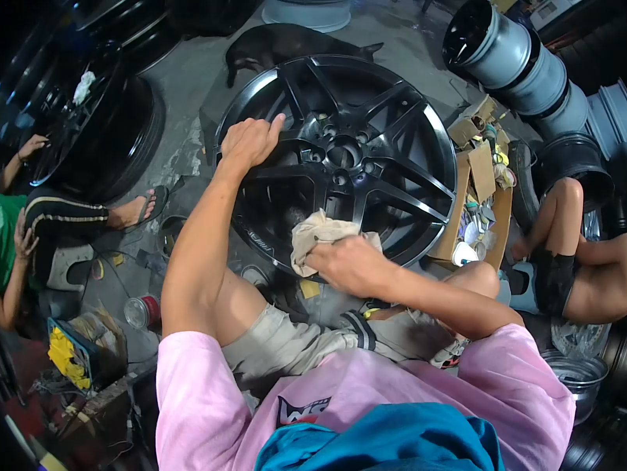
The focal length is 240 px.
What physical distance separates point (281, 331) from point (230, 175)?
0.273m

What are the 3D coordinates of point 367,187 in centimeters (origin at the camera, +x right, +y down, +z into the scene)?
(10.3, -9.3, 44.7)

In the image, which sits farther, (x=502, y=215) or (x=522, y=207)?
(x=522, y=207)

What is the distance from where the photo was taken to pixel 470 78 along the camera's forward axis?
0.977m

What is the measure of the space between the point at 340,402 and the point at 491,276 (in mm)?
411

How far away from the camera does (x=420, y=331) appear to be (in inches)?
17.93

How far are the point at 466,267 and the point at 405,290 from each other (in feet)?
0.746

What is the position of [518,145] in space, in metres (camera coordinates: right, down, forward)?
(1.003, -0.467, 0.806)

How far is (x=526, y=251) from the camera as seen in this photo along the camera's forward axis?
2.745ft

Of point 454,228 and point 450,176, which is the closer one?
point 450,176

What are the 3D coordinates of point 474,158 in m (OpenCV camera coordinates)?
(0.587, -0.293, 0.714)

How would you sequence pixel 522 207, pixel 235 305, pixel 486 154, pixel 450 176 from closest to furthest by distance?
1. pixel 235 305
2. pixel 450 176
3. pixel 486 154
4. pixel 522 207

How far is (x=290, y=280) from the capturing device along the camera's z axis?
0.768m

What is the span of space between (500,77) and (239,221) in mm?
1465

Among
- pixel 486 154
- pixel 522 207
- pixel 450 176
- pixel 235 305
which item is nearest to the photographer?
pixel 235 305

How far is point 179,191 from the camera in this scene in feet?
2.520

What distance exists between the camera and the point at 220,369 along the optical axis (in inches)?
8.23

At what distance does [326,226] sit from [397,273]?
13.5cm

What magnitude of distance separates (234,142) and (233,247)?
1.526 feet

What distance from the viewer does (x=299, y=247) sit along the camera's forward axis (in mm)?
379

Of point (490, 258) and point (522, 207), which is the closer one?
point (490, 258)

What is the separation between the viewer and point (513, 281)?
0.869 metres

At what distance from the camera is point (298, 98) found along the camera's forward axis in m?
0.435
